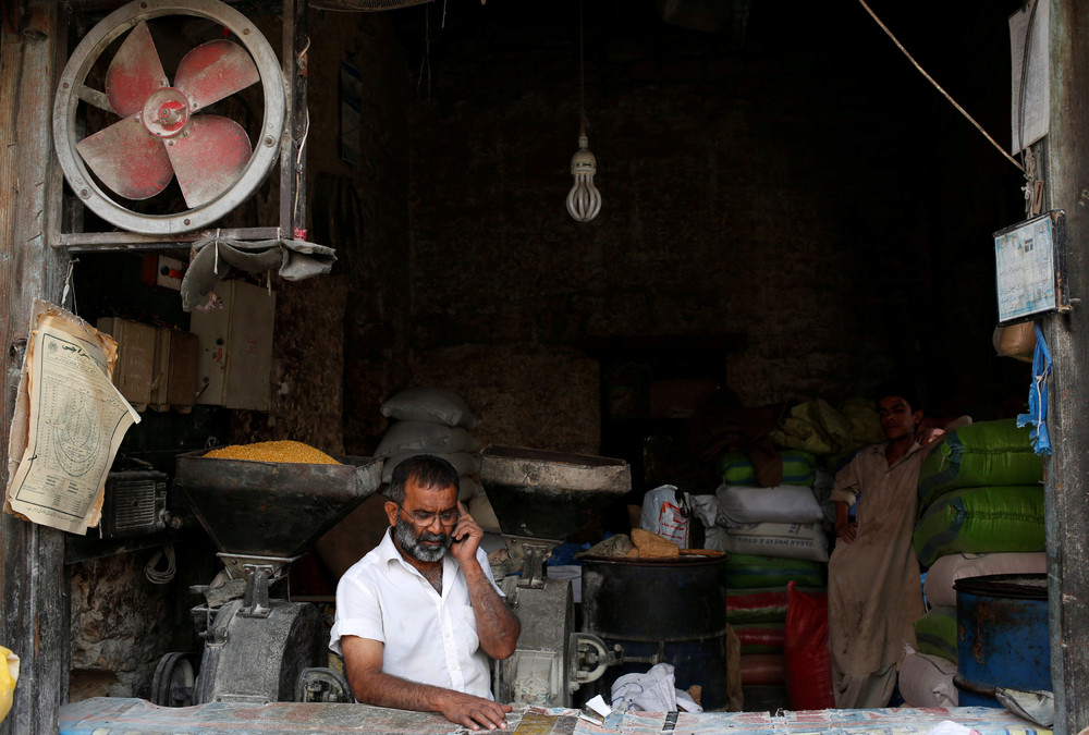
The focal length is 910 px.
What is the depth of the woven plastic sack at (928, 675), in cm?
400.8
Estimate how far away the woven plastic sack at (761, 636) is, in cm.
562.1
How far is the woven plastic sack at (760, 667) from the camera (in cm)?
552.7
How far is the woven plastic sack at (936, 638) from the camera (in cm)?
407.0
